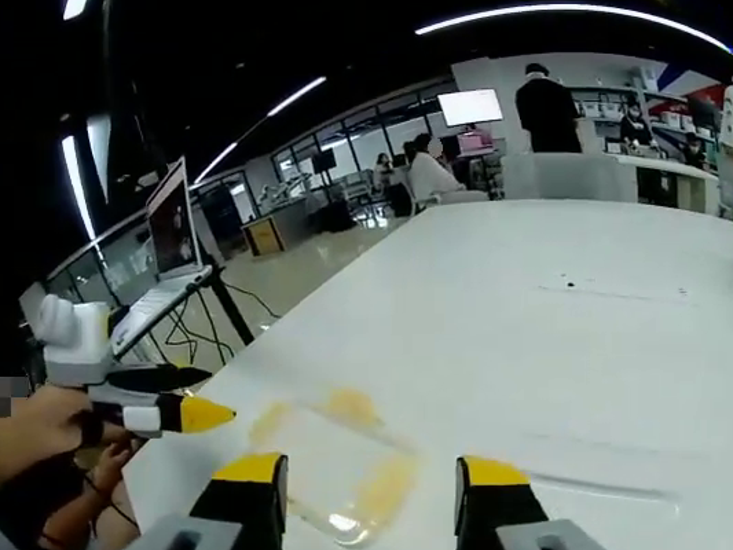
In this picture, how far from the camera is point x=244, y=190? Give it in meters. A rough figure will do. 5.7
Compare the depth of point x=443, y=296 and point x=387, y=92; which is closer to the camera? point x=443, y=296
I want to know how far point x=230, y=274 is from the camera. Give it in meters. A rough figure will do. 4.5
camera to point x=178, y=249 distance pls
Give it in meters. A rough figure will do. 0.5
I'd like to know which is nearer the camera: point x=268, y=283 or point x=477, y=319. point x=477, y=319
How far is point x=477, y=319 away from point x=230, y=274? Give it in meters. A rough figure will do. 4.8
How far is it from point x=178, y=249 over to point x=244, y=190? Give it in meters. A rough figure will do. 5.8
